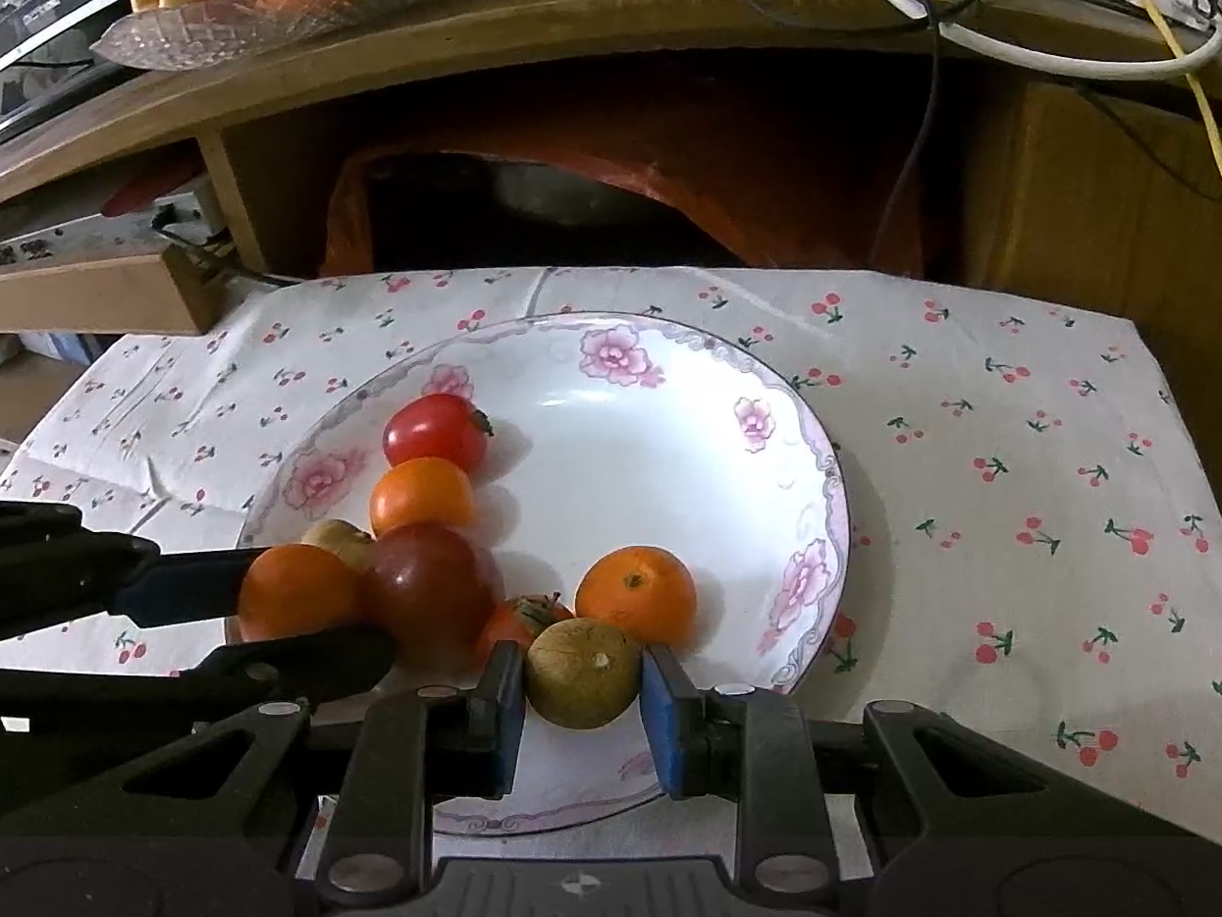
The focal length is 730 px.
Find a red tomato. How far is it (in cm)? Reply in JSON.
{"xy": [445, 427], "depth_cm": 23.5}
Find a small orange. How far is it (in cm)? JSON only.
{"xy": [641, 587], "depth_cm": 18.1}
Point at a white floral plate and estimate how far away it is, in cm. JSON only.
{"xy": [636, 432], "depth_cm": 24.6}
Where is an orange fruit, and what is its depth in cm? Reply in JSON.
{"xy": [292, 587], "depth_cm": 17.2}
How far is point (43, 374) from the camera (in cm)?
67.5
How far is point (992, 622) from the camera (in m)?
0.185
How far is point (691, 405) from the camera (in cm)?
23.9
